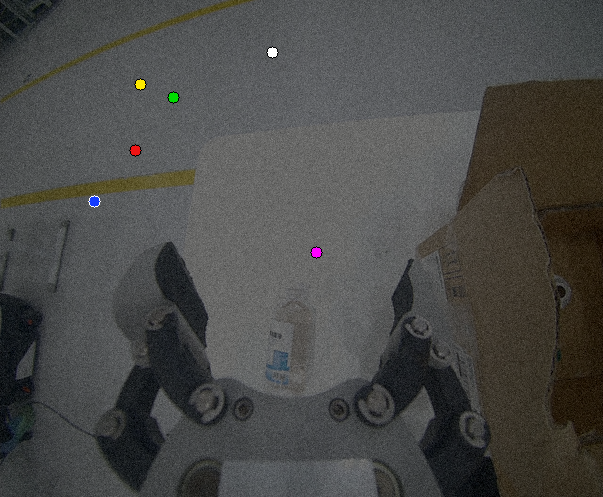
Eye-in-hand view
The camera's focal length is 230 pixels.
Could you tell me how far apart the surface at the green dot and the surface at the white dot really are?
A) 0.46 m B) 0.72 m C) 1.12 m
B
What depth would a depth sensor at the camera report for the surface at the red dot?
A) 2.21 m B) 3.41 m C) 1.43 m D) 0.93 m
C
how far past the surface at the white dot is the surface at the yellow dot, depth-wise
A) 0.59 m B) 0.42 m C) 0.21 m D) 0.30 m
C
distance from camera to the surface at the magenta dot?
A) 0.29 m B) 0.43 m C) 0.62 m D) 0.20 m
B
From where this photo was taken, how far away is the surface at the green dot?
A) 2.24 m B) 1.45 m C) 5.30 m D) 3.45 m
B
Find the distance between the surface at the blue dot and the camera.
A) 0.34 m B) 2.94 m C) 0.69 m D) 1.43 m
D
